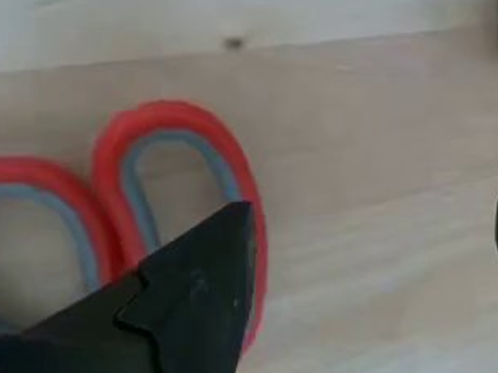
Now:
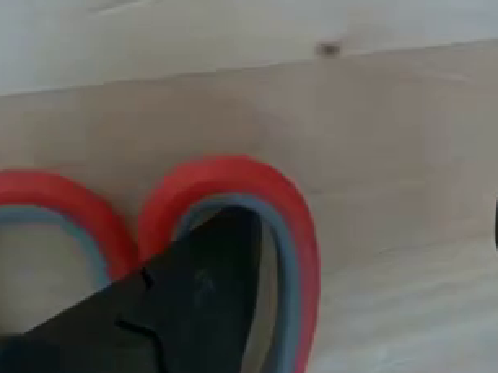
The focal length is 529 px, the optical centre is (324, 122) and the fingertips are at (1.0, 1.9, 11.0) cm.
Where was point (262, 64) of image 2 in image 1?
[178, 54]
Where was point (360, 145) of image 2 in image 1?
[265, 124]
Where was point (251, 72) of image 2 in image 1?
[169, 61]
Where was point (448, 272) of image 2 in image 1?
[344, 236]
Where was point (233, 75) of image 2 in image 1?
[153, 64]
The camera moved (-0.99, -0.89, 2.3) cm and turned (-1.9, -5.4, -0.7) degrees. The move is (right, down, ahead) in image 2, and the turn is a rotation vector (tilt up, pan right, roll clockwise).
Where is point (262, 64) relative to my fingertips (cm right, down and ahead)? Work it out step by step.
Same point in image 1: (178, 54)
Lens distortion: small
Without the rotation = (178, 54) rotated by (1.9, 5.4, 0.7) degrees = (231, 36)
Disparity in x = 231 - 262 = -31 px
Pixels from centre = 231 - 324 = -93 px
Depth = (focal length × move right - pixels from centre × move ahead) / disparity = (529 × (-0.99) - (-93) × 2.3) / (-31) = (-523.71 - (-213.9)) / (-31) = -309.81 / (-31) = 10.0 cm
Right of the camera = (x - centre x) × depth / focal length = (262 - 324) × 10.0 / 529 = -1.2 cm
Down from the camera = (y - centre y) × depth / focal length = (64 - 122) × 10.0 / 529 = -1.1 cm
From the fingertips = (right, down, depth) - fingertips = (-1.2, -1.1, 10.0) - (1.0, 1.9, 11.0) = (-2.2, -3.0, -1.0) cm
Between the fingers? no
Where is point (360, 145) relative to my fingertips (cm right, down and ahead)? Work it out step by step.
Same point in image 1: (265, 124)
Lens distortion: small
Without the rotation = (265, 124) rotated by (1.9, 5.4, 0.7) degrees = (315, 106)
Disparity in x = 315 - 360 = -45 px
Pixels from centre = 315 - 324 = -9 px
Depth = (focal length × move right - pixels from centre × move ahead) / disparity = (529 × (-0.99) - (-9) × 2.3) / (-45) = (-523.71 - (-20.7)) / (-45) = -503.01 / (-45) = 11.2 cm
Right of the camera = (x - centre x) × depth / focal length = (360 - 324) × 11.2 / 529 = 0.8 cm
Down from the camera = (y - centre y) × depth / focal length = (145 - 122) × 11.2 / 529 = 0.5 cm
From the fingertips = (right, down, depth) - fingertips = (0.8, 0.5, 11.2) - (1.0, 1.9, 11.0) = (-0.2, -1.4, 0.2) cm
Between the fingers? maybe
